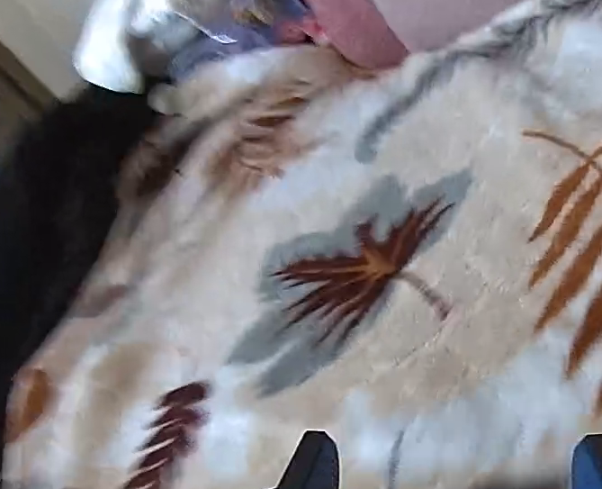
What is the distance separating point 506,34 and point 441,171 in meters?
0.139

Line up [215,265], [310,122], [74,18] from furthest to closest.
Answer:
[74,18], [310,122], [215,265]

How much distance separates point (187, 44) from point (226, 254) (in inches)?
12.95

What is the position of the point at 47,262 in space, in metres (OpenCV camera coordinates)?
(-0.281, 0.013, 0.562)

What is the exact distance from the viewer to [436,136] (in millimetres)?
319

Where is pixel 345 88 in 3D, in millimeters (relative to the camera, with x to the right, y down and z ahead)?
(36, -139, 484)

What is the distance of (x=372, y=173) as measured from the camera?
340mm

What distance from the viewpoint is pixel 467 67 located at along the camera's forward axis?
0.346 meters

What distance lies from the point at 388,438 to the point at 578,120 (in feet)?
0.575

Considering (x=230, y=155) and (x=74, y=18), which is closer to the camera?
(x=230, y=155)

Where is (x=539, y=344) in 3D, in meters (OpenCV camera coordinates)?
(0.086, 0.036, 0.186)

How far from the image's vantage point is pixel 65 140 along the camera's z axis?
63.3cm

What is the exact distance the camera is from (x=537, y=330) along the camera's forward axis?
190 mm

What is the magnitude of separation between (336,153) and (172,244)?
6.27 inches

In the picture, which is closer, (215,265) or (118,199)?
(215,265)

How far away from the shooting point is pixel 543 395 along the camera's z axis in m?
0.172

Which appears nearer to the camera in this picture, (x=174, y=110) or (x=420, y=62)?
(x=420, y=62)

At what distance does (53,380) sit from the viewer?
1.501 feet

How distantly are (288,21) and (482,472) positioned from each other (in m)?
0.484

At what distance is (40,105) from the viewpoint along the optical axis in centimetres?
113.2

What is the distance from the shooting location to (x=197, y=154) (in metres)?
0.539

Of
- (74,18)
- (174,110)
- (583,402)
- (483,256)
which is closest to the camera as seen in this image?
(583,402)

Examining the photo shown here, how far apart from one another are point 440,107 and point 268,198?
146 mm
